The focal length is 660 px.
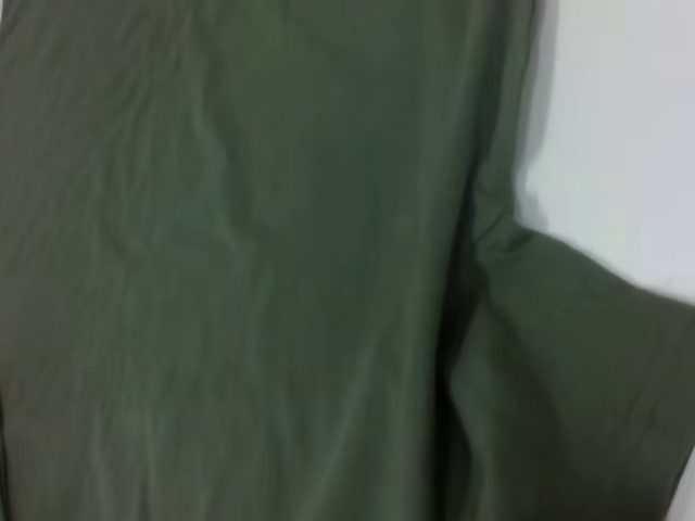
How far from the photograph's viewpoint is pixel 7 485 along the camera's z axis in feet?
1.288

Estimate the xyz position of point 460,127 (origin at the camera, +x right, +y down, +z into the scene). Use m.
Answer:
(0.046, -0.058, 0.284)

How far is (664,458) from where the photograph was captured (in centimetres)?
20.6

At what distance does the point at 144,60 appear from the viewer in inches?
18.74

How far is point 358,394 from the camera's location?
27.4 cm

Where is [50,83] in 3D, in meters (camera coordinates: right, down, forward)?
(-0.251, -0.149, 0.551)

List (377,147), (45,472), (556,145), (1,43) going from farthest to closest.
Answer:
(1,43)
(45,472)
(377,147)
(556,145)

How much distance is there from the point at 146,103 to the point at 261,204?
15.8 centimetres

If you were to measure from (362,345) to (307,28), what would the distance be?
200mm

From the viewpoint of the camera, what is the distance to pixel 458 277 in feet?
0.872

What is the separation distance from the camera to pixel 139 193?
1.385 ft

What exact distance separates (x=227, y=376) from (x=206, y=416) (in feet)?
0.071

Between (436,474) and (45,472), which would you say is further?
(45,472)

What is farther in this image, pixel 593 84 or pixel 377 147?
pixel 377 147

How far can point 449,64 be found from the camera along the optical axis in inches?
12.06

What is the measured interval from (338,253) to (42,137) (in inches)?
13.14

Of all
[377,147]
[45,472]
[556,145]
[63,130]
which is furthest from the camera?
[63,130]

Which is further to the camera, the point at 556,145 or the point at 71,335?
the point at 71,335

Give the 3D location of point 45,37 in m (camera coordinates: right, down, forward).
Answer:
(-0.274, -0.201, 0.590)

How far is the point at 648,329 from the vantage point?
0.221 m

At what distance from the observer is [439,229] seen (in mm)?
272

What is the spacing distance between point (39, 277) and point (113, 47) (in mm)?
186

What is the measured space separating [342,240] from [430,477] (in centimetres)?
11.8
